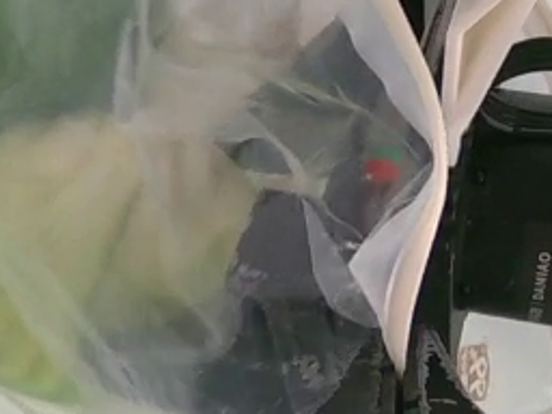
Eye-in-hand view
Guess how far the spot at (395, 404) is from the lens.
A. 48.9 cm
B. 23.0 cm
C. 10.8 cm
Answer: C.
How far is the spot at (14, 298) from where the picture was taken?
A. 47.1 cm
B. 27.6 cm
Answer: B.
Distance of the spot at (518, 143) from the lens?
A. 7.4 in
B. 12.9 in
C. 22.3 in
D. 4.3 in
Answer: A.
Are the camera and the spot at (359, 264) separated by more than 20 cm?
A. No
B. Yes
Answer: A.
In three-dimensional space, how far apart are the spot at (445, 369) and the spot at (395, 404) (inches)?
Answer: 0.6 in.
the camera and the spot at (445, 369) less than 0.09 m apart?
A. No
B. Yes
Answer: A.
